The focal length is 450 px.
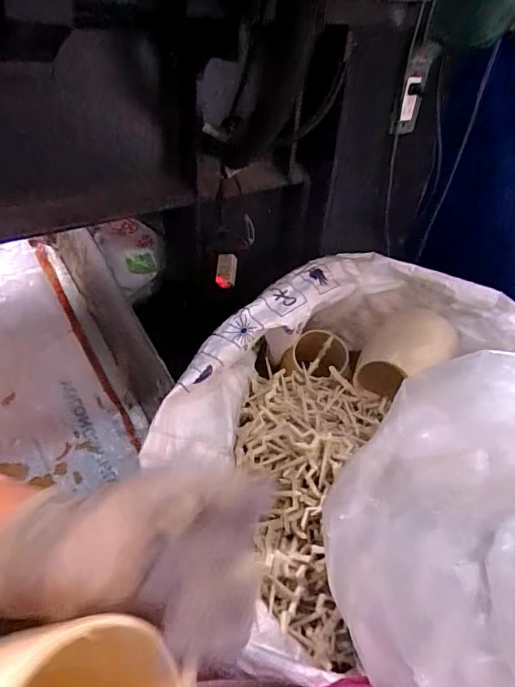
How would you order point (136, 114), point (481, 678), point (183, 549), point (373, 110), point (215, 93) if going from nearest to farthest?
point (183, 549) < point (481, 678) < point (215, 93) < point (136, 114) < point (373, 110)

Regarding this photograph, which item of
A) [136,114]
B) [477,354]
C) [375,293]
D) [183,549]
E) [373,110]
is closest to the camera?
[183,549]

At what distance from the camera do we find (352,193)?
0.886 m

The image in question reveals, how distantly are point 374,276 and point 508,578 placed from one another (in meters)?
0.549

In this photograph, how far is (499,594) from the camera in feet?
1.157

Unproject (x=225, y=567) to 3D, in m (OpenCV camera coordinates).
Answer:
(-0.014, 0.099, 0.199)

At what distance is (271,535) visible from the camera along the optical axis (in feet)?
1.854

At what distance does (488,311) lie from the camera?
0.750 metres

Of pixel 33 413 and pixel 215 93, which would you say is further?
pixel 33 413

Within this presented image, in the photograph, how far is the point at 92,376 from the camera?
83.0cm

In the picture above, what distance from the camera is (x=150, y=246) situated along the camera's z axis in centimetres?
96.9

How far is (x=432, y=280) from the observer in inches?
30.75

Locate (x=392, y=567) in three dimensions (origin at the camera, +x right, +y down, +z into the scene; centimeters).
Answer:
(12.1, 20.1, 40.5)

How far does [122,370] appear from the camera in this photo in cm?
86.9

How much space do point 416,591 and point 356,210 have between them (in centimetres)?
72.0

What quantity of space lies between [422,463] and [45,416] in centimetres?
61.7

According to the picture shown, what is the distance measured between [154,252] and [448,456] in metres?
0.705

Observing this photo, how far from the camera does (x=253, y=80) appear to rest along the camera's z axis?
0.578 meters

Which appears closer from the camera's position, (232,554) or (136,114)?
(232,554)

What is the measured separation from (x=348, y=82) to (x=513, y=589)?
66.7 centimetres

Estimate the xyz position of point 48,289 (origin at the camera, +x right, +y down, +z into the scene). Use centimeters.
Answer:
(-41.3, -10.7, 89.4)

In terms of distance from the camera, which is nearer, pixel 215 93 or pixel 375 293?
pixel 215 93

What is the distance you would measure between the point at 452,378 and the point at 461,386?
1.3 centimetres
